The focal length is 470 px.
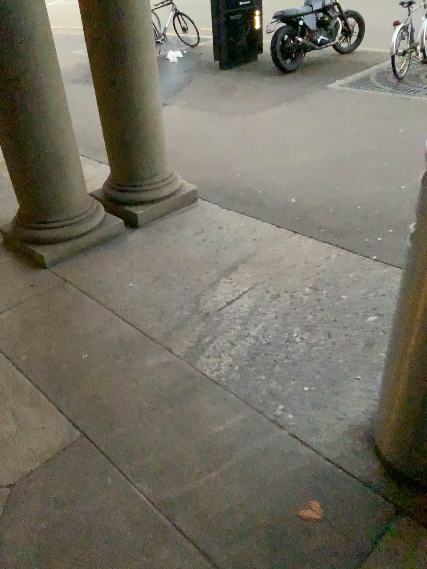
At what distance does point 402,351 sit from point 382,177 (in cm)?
269

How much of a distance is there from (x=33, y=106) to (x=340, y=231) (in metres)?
1.94

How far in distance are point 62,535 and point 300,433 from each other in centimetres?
85

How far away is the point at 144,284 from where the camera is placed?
2604 mm

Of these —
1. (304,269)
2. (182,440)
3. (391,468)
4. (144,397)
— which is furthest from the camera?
(304,269)

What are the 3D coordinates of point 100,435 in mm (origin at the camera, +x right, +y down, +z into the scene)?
(-416, 582, 1751)

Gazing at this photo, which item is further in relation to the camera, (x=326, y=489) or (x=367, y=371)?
(x=367, y=371)

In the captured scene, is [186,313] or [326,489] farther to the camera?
[186,313]

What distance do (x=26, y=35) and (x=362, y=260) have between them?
2136 millimetres

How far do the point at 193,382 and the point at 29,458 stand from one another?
671 mm

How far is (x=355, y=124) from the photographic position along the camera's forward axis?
4.99 m

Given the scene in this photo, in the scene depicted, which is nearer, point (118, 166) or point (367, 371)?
point (367, 371)

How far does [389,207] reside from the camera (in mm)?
3289

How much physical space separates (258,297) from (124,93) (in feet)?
5.04

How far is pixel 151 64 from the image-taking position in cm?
295

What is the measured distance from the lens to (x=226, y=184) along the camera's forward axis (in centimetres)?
378

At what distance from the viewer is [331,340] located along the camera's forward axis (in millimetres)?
2133

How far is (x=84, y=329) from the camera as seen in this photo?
2.29 m

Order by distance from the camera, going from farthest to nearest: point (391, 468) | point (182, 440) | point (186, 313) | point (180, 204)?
1. point (180, 204)
2. point (186, 313)
3. point (182, 440)
4. point (391, 468)

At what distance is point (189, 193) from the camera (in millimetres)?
3455

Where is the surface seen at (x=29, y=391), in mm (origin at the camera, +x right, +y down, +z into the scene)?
(-759, 467, 1957)

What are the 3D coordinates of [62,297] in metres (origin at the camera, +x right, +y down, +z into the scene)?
(-0.81, 0.10, 2.54)

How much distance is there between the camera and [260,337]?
2176 mm
